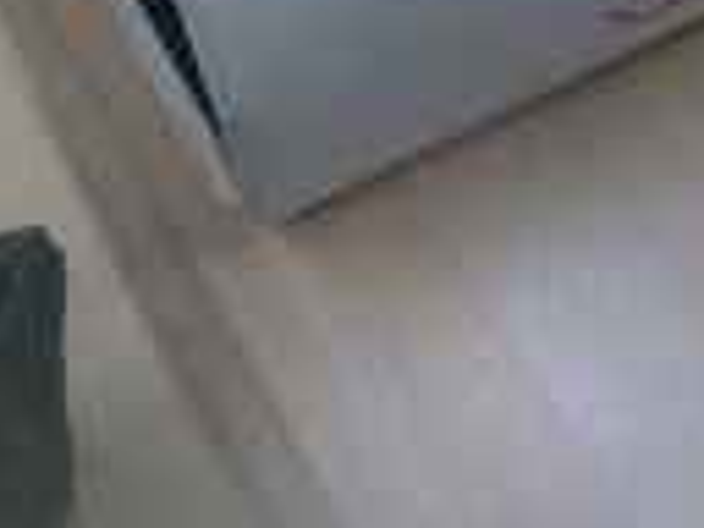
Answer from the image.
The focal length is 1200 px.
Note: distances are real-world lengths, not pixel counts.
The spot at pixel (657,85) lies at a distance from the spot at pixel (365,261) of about 35 millimetres.
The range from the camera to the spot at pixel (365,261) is 111 millimetres.
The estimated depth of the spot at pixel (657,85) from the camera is 117 millimetres.
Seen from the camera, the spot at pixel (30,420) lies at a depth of 84 millimetres.
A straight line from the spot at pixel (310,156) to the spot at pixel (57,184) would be 34 millimetres long.
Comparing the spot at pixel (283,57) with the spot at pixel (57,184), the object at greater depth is the spot at pixel (57,184).
